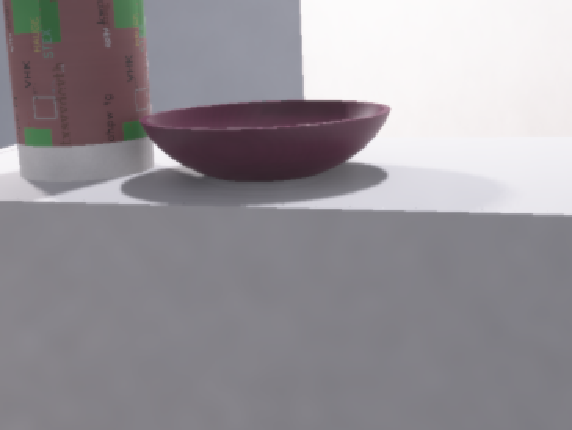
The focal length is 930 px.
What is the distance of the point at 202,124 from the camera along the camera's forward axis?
1.384 feet

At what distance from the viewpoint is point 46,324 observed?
0.36 meters

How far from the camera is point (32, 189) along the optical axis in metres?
0.38

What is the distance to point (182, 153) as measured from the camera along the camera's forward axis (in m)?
0.36

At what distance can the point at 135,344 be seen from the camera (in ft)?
1.15

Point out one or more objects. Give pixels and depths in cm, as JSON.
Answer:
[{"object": "bowl", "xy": [265, 145], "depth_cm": 34.0}, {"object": "bottle", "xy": [74, 27], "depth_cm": 37.7}]

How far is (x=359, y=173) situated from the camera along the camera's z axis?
380mm

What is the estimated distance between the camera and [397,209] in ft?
1.02

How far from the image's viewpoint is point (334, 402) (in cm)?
33.1
